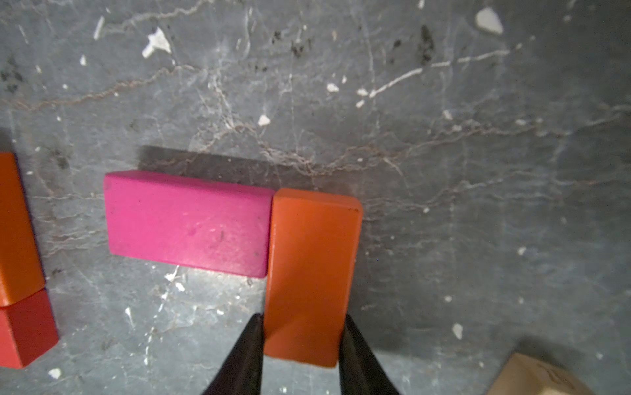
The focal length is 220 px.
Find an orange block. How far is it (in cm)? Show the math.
Pixel: (316, 220)
Edge pixels: (268, 272), (351, 283)
Size in pixels = √((351 − 268)² + (283 − 272)²) = 84 px
Real size ≈ 2.9 cm
Depth = focal length × real size ÷ size in pixels = 220 × 2.9 ÷ 84 = 7.6 cm
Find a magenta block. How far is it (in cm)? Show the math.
Pixel: (185, 221)
Edge pixels: (105, 210), (268, 234)
Size in pixels = √((268 − 105)² + (234 − 210)²) = 165 px
Real size ≈ 6.0 cm
Depth = focal length × real size ÷ size in pixels = 220 × 6.0 ÷ 165 = 8.0 cm
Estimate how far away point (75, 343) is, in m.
0.115
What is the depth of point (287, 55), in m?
0.078
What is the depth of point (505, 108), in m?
0.076
